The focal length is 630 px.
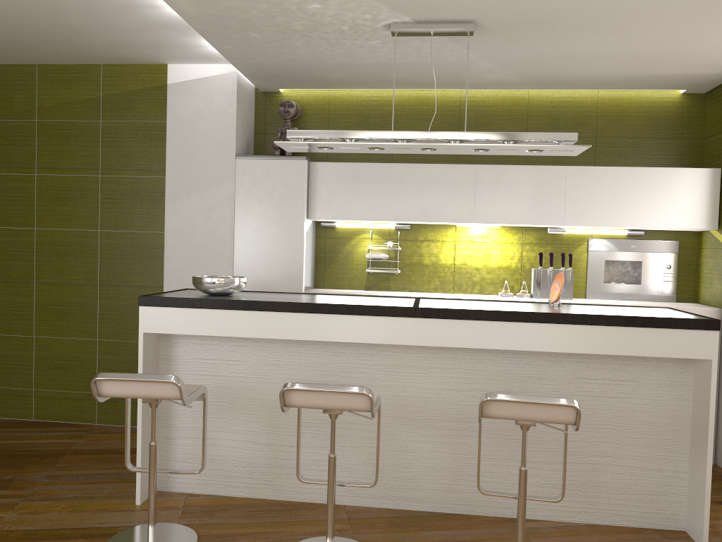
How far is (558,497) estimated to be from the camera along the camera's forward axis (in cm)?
289

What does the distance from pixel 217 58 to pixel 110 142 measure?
1.06m

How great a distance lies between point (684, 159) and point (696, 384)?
2215mm

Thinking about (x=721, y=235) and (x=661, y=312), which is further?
(x=721, y=235)

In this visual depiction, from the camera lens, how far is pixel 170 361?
3554mm

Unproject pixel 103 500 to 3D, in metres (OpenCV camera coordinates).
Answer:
(-1.41, 1.26, 3.43)

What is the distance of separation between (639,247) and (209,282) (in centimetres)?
325

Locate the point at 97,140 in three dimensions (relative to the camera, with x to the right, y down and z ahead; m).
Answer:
(-2.00, -0.99, 4.75)

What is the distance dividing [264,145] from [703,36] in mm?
3151

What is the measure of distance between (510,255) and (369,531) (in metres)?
2.53

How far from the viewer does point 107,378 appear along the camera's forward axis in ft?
8.77

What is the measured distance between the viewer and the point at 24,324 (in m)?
4.87

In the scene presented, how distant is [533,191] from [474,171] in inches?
17.7

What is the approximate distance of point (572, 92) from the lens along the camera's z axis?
481cm

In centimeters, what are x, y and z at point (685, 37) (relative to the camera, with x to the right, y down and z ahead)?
(182, -131, 351)

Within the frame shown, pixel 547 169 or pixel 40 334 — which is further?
pixel 40 334

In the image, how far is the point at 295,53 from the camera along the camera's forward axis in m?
4.05

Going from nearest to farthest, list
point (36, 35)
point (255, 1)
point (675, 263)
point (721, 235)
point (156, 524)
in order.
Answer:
point (156, 524) < point (255, 1) < point (36, 35) < point (721, 235) < point (675, 263)

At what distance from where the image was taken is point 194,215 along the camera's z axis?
15.4ft

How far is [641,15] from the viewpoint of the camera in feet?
10.6

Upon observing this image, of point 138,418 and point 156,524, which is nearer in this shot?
point 156,524

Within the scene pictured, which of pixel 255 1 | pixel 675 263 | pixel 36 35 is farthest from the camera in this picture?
pixel 675 263

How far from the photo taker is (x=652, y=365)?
326 centimetres
